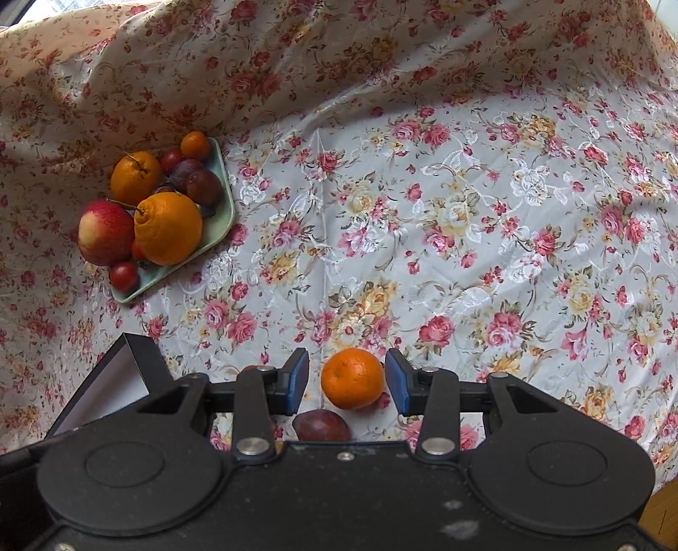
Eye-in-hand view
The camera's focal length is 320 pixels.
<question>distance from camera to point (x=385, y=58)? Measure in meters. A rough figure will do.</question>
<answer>It's 0.25 m away.</answer>
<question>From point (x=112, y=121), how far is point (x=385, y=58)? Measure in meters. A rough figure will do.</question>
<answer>About 0.30 m.</answer>
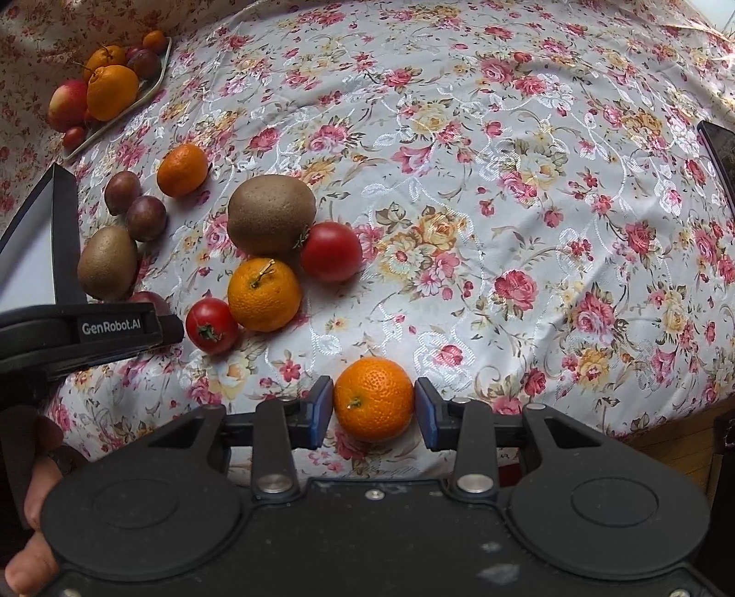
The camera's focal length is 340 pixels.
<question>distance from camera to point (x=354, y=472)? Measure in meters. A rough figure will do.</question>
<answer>It's 0.17 m away.</answer>
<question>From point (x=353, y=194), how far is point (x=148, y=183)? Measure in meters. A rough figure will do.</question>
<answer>About 0.19 m.</answer>
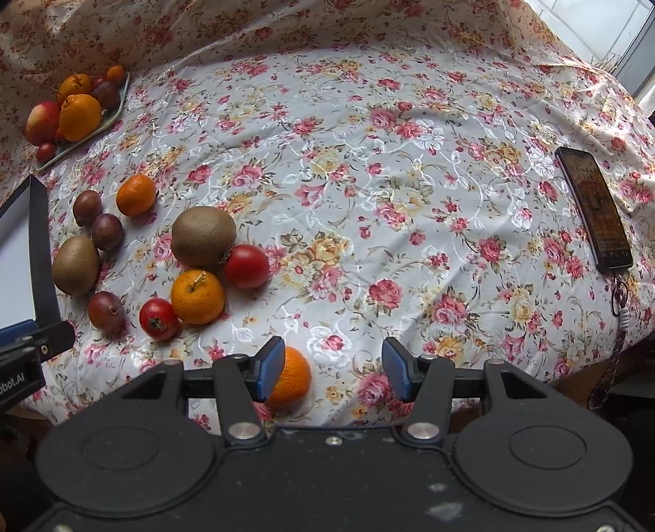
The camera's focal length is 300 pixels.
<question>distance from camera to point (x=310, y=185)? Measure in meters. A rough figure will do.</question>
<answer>It's 0.26 m away.</answer>
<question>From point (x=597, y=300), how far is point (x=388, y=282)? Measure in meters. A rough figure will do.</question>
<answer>About 0.24 m.</answer>
